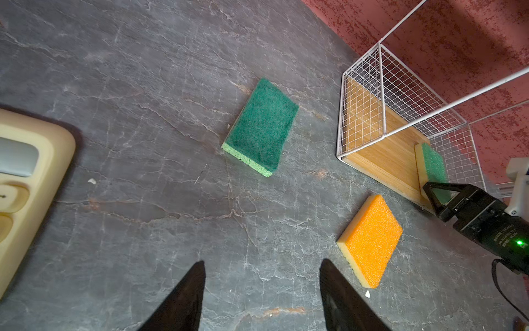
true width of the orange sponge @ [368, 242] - 77 mm
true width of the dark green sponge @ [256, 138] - 66 mm
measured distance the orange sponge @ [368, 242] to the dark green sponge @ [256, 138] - 207 mm
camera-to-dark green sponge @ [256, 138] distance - 229 mm
